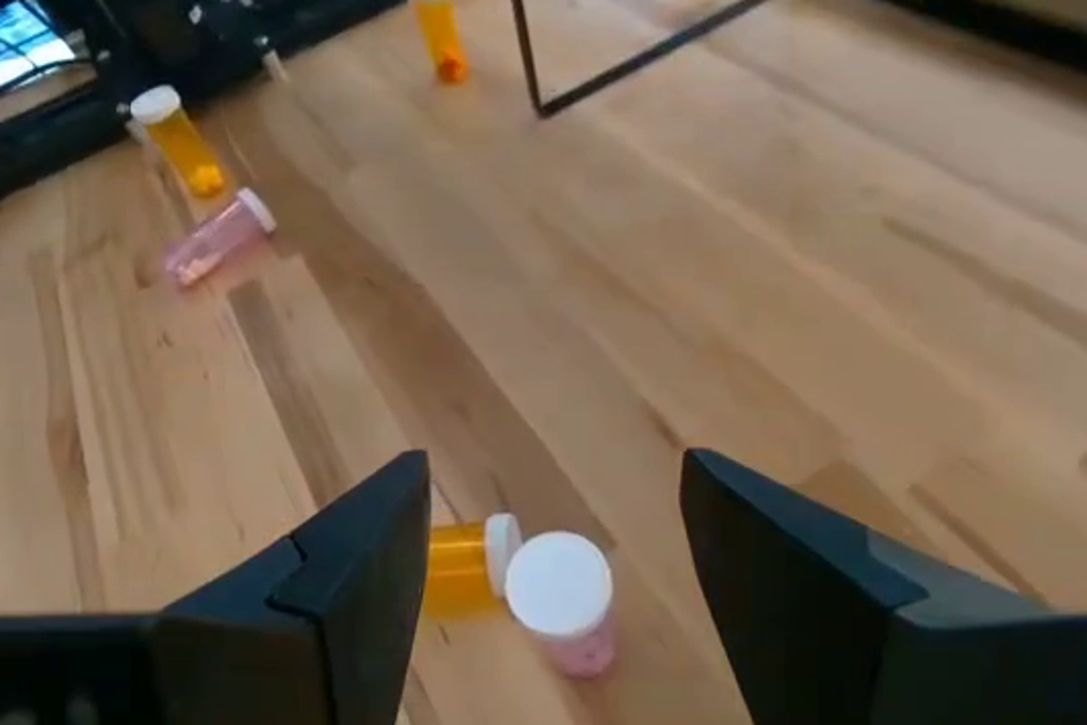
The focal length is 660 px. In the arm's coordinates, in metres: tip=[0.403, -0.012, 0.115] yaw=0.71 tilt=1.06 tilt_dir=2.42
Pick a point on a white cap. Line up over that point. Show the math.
White cap: at (560, 576)
Spot straight below the gripper: (614, 606)
Offset right in the image ≈ -0.013 m
Offset up in the image ≈ 0.007 m
Image right, in the arm's axes = (cos(yaw), sin(yaw)) = (cos(0.71), sin(0.71)) = (0.758, 0.652)
Image up, in the arm's axes = (-sin(yaw), cos(yaw)) = (-0.652, 0.758)
Move = offset right · image right + offset up · image up = -0.013 · (0.758, 0.652) + 0.007 · (-0.652, 0.758) = (-0.014, -0.003) m
Goal = tip + move = (0.403, -0.012) + (-0.014, -0.003) = (0.389, -0.015) m
Distance to move = √((-0.014)² + (-0.003)²) = 0.014 m
Lined up before moving (within 0.02 m)? 0.014 < 0.02, so yes
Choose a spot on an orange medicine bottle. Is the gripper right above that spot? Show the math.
Orange medicine bottle: at (470, 552)
Spot straight below the gripper: (614, 606)
Offset right in the image ≈ -0.050 m
Offset up in the image ≈ 0.036 m
Image right, in the arm's axes = (cos(yaw), sin(yaw)) = (cos(0.71), sin(0.71)) = (0.758, 0.652)
Image up, in the arm's axes = (-sin(yaw), cos(yaw)) = (-0.652, 0.758)
Move = offset right · image right + offset up · image up = -0.050 · (0.758, 0.652) + 0.036 · (-0.652, 0.758) = (-0.061, -0.005) m
Goal = tip + move = (0.403, -0.012) + (-0.061, -0.005) = (0.342, -0.017) m
Distance to move = √((-0.061)² + (-0.005)²) = 0.061 m
Lined up (within 0.02 m)? 0.061 ≥ 0.02, so no
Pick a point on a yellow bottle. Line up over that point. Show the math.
Yellow bottle: at (156, 107)
Spot straight below the gripper: (614, 606)
Offset right in the image ≈ -0.226 m
Offset up in the image ≈ 0.288 m
Image right, in the arm's axes = (cos(yaw), sin(yaw)) = (cos(0.71), sin(0.71)) = (0.758, 0.652)
Image up, in the arm's axes = (-sin(yaw), cos(yaw)) = (-0.652, 0.758)
Move = offset right · image right + offset up · image up = -0.226 · (0.758, 0.652) + 0.288 · (-0.652, 0.758) = (-0.359, 0.071) m
Goal = tip + move = (0.403, -0.012) + (-0.359, 0.071) = (0.044, 0.059) m
Distance to move = √((-0.359)² + 0.071²) = 0.366 m
Lined up before moving (within 0.02 m)? 0.366 ≥ 0.02, so no
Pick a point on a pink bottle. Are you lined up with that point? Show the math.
Pink bottle: at (242, 221)
Spot straight below the gripper: (614, 606)
Offset right in the image ≈ -0.185 m
Offset up in the image ≈ 0.234 m
Image right, in the arm's axes = (cos(yaw), sin(yaw)) = (cos(0.71), sin(0.71)) = (0.758, 0.652)
Image up, in the arm's axes = (-sin(yaw), cos(yaw)) = (-0.652, 0.758)
Move = offset right · image right + offset up · image up = -0.185 · (0.758, 0.652) + 0.234 · (-0.652, 0.758) = (-0.293, 0.057) m
Goal = tip + move = (0.403, -0.012) + (-0.293, 0.057) = (0.110, 0.045) m
Distance to move = √((-0.293)² + 0.057²) = 0.298 m
Lined up (within 0.02 m)? 0.298 ≥ 0.02, so no
